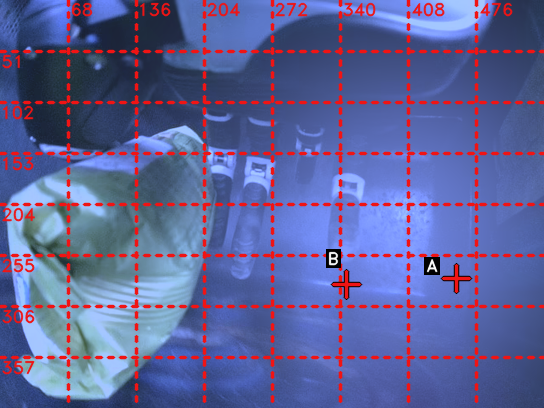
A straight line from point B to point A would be 0.090 meters long.
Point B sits 0.261 meters from the camera.
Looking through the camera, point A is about 0.233 meters away.
